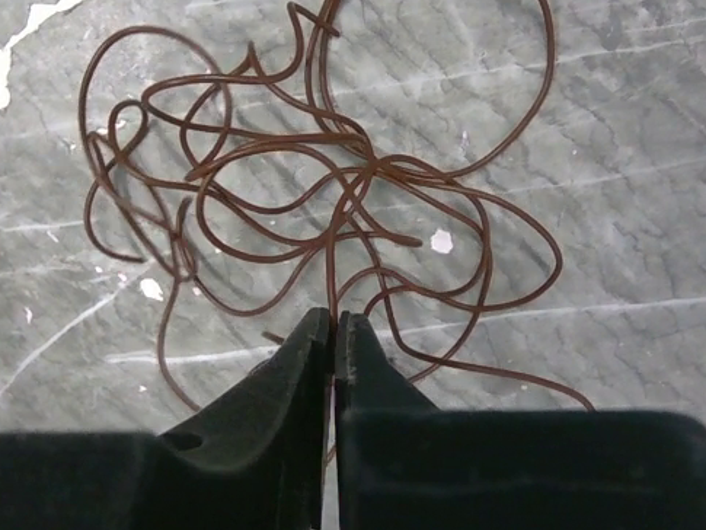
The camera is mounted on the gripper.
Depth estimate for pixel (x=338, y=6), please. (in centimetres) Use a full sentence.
Along the camera's viewing axis, pixel (x=338, y=6) is 17.0 cm out.
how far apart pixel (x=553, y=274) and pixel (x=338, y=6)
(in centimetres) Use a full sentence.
Taking depth into account, pixel (x=553, y=274) and pixel (x=338, y=6) are 9.9 cm apart.
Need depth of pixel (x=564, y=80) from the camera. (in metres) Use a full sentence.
The z-distance from the camera to pixel (x=564, y=80) is 0.169 m.
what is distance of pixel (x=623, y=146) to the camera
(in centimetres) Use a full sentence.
From the viewpoint of this photo, pixel (x=623, y=146) is 17.3 cm away.
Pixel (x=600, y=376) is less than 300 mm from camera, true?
Yes
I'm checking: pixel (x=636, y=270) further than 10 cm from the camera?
Yes
